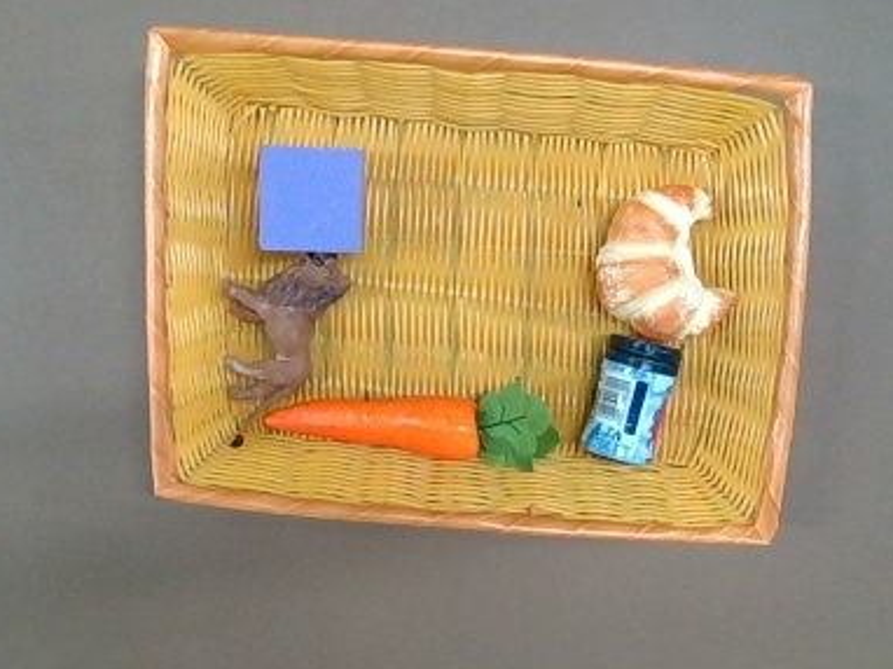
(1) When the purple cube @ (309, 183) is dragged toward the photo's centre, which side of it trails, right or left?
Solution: left
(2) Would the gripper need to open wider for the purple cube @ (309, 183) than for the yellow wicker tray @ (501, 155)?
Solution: no
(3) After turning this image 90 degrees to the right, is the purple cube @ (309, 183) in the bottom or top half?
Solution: top
